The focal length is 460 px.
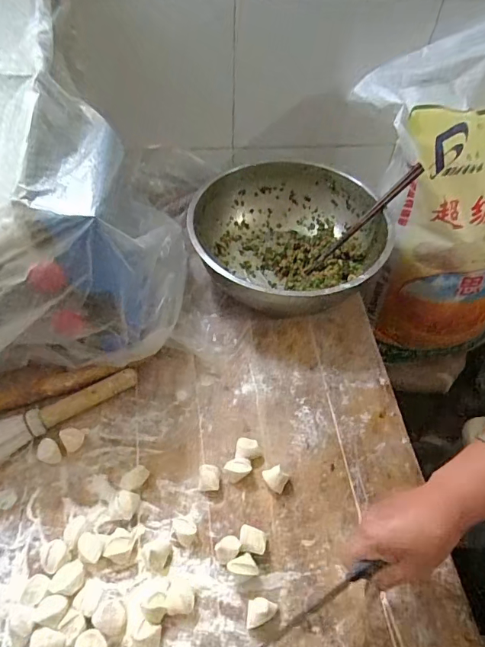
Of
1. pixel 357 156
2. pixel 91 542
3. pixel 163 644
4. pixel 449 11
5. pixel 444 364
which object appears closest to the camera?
pixel 163 644

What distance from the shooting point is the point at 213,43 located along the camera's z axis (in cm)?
87.3

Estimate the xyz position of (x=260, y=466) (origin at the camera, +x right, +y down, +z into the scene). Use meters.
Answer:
(0.023, 0.180, 0.571)

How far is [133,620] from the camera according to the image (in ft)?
1.488

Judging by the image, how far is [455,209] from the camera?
771 mm

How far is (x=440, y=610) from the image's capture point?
1.529 feet

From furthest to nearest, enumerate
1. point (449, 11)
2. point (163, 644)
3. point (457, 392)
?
point (457, 392)
point (449, 11)
point (163, 644)

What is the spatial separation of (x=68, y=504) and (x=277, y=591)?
259 mm

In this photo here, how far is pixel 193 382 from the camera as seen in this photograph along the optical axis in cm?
64.4

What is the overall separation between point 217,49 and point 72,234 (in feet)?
1.982

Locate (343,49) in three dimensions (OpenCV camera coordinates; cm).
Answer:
(20.0, -53.7, 93.8)

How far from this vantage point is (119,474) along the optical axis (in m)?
0.560

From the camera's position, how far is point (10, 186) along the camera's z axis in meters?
0.480

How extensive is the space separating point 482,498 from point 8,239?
50.6 cm

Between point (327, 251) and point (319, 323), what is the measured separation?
0.136 metres

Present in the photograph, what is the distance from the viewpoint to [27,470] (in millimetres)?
557

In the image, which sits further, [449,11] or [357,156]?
[357,156]

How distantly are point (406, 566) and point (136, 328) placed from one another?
41.0cm

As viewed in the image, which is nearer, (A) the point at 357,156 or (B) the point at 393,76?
(B) the point at 393,76

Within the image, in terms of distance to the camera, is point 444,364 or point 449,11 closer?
point 449,11

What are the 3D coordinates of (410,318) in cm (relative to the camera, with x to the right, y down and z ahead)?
(35.2, -0.9, 95.6)

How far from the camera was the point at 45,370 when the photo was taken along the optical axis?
61.8cm

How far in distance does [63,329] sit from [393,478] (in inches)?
17.49
